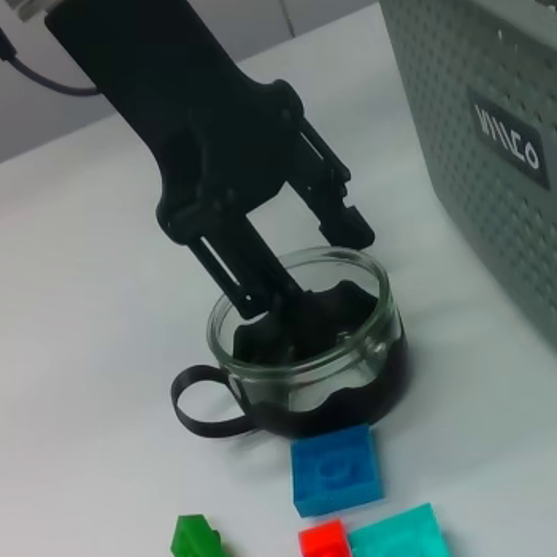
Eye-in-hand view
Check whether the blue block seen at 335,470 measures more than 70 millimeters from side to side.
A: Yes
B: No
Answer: B: No
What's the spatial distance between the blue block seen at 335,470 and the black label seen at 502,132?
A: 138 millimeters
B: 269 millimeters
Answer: A: 138 millimeters
